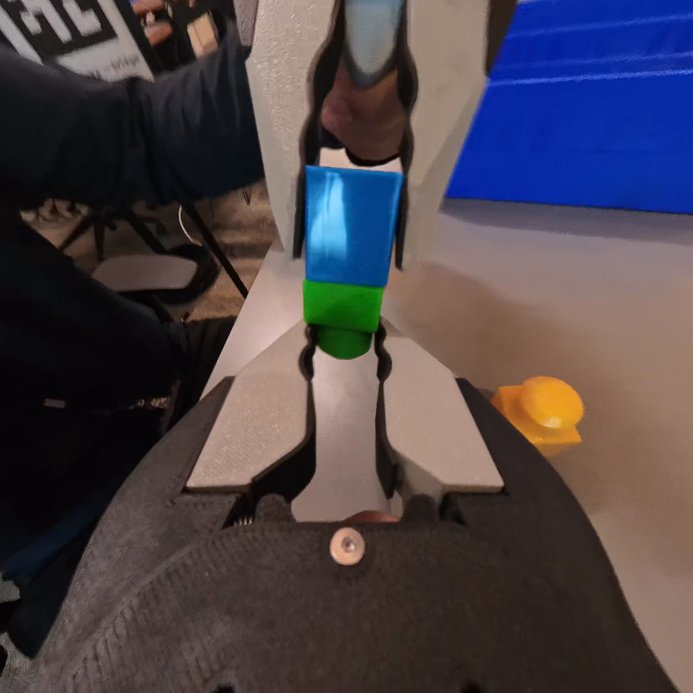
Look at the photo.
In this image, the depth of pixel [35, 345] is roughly 0.28 metres.
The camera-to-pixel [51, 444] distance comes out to 0.28 metres.
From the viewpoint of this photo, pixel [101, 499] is 0.34 metres away.
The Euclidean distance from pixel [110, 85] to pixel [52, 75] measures 0.04 metres.
